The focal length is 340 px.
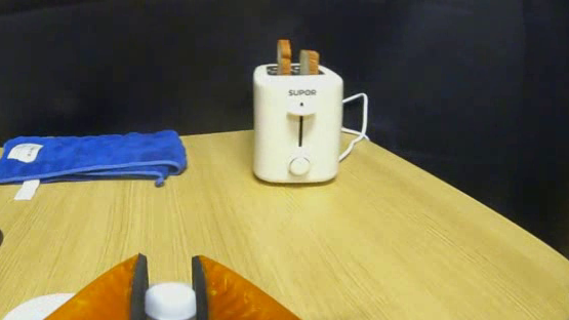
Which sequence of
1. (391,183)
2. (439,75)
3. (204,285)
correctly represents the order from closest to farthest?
(204,285) → (391,183) → (439,75)

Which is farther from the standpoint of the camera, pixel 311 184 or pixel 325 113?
pixel 311 184

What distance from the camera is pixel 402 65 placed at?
69.4 centimetres

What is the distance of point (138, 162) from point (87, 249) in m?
0.22

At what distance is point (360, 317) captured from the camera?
0.23m

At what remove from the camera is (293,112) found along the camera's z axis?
0.42m

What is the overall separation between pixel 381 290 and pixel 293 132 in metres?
0.26

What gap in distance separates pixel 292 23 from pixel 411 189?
0.41m

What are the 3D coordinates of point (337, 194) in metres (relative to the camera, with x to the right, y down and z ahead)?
(0.075, 0.053, 0.447)

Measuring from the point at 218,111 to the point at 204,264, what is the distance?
1.798ft

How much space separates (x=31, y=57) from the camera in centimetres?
46.2

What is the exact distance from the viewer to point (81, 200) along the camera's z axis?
0.39 metres

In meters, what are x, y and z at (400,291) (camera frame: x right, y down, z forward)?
(0.113, 0.130, 0.261)

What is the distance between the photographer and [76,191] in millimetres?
409

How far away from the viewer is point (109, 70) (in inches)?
21.02

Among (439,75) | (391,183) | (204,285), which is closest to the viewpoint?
(204,285)

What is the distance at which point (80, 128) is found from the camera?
0.57 metres

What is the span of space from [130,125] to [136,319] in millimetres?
594

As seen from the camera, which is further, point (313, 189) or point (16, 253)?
point (313, 189)

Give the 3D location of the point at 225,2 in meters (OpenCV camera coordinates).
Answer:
(-0.093, -0.328, 0.544)

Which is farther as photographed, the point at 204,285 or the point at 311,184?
the point at 311,184

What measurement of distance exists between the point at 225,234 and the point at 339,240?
0.408 ft

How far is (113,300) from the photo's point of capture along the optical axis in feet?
0.33
